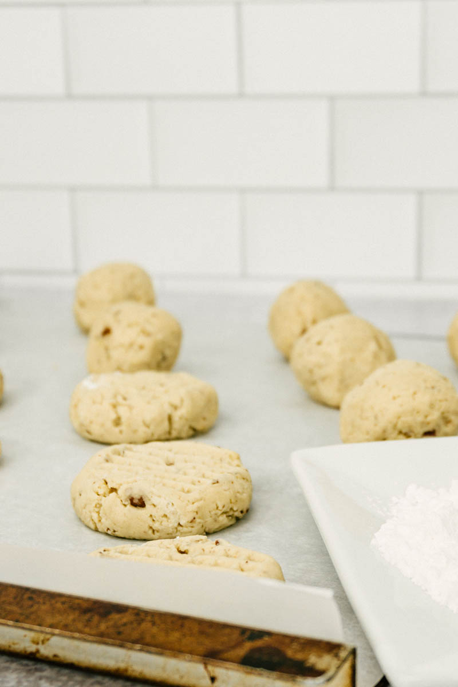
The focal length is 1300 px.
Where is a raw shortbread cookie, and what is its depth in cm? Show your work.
Pixel: (198, 555)
Edges: (95, 551), (277, 563)
Size in pixels = √((277 - 95)² + (563 - 551)²) = 182 px
Physical size ≈ 5.6 cm
Depth = focal length × physical size / size in pixels = 1300 × 5.6 / 182 = 40.0 cm
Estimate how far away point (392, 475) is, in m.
0.424
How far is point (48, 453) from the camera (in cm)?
47.5
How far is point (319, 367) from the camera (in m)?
0.504
